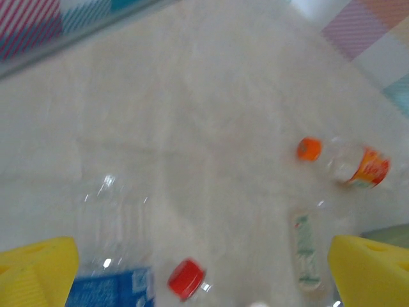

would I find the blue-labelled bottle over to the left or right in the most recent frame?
left
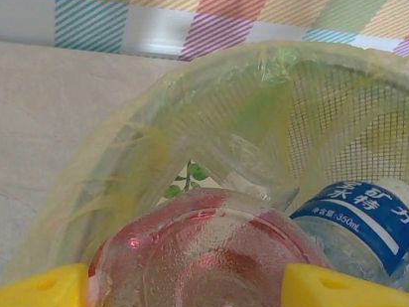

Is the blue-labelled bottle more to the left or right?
right
